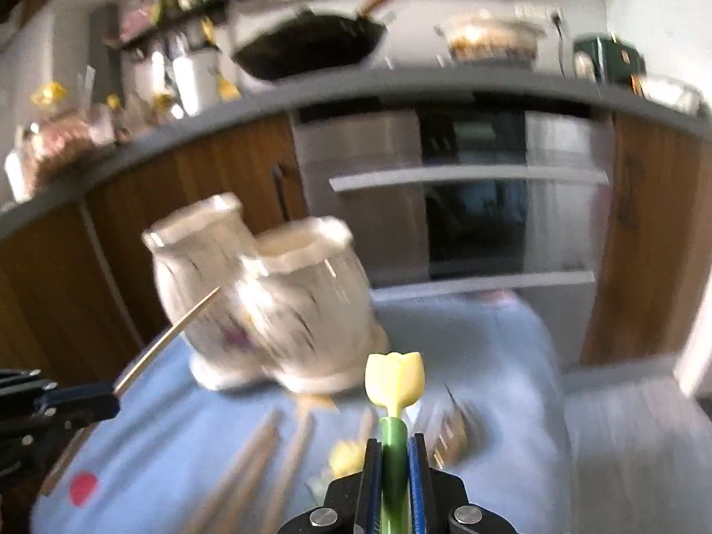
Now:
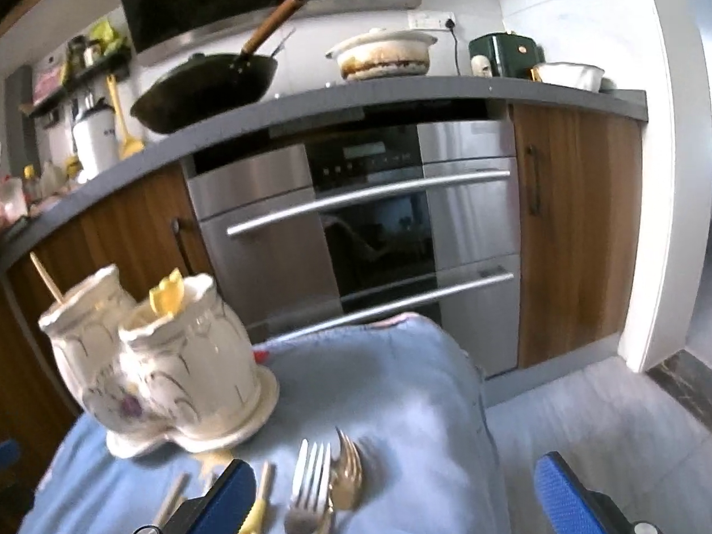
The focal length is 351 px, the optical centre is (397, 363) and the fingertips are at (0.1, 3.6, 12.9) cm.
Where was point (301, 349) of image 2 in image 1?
[407, 310]
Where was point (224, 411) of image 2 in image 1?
[338, 356]
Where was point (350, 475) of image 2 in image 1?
[459, 434]
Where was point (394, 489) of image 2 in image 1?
[494, 451]
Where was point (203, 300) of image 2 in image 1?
[341, 246]
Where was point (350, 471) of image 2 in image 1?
[458, 429]
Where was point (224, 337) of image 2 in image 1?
[352, 285]
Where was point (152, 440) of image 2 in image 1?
[247, 373]
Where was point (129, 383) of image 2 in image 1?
[244, 314]
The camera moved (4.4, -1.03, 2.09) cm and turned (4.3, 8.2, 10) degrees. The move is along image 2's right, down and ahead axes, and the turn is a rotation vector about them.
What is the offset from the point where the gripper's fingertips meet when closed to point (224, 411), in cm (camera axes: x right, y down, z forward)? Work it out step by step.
In image 1: (338, 356)
Lens distortion: too large to triangulate
Depth ≈ 21.9 cm
Right of the camera ≈ -11.9 cm
Down from the camera ≈ 3.3 cm
From the fingertips = (right, down, depth) - fingertips = (-11.9, 3.3, 21.9) - (0.1, 3.6, 12.9) = (-12.0, -0.3, 9.0) cm
If I closed now, would that point be between the fingertips? no
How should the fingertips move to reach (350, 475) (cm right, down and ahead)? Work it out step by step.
In image 1: (459, 434)
Lens distortion: small
With the camera's turn undone = (459, 434) rotated by (-4.3, -8.2, -10) degrees = (423, 453)
Disparity in x = 423 - 350 = 73 px
Pixels from centre = 423 - 397 = 26 px
Depth = (focal length × move right - pixels from centre × move ahead) / disparity = (351 × 4.4 - 26 × 2.09) / 73 = (1544.4 - 54.34) / 73 = 1490.06 / 73 = 20.4 cm
Right of the camera ≈ -2.8 cm
Down from the camera ≈ 6.8 cm
From the fingertips = (right, down, depth) - fingertips = (-2.8, 6.8, 20.4) - (0.1, 3.6, 12.9) = (-2.9, 3.2, 7.5) cm
If I closed now, would that point be between the fingertips? no
